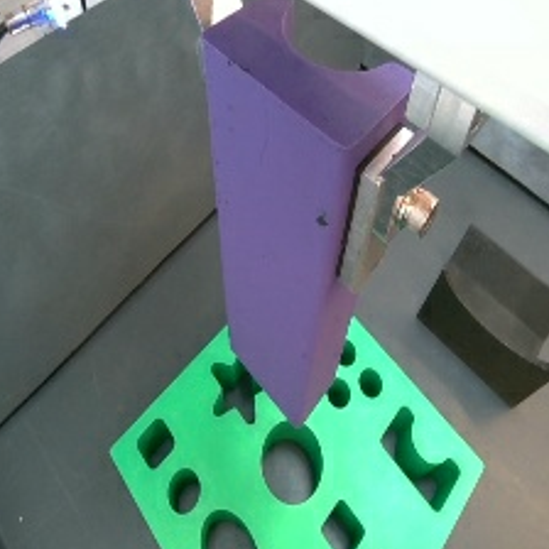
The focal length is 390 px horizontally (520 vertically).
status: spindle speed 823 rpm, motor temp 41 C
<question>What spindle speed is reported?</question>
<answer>823 rpm</answer>
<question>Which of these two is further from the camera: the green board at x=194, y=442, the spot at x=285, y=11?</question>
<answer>the green board at x=194, y=442</answer>
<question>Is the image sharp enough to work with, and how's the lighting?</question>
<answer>It's a bit soft and low-res with a bright, washed-out area at the top right, but the main shapes are clear.</answer>
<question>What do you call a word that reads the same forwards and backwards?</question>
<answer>It's called a palindrome.</answer>
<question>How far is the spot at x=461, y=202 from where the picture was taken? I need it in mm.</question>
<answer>515 millimeters</answer>
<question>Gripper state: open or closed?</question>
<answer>Closed on the purple block</answer>
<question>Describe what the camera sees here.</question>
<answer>A gripper holds a purple block with a curved cutout above a green board with variously shaped holes, with a dark block with a curved cutout off to the right on a grey surface.</answer>
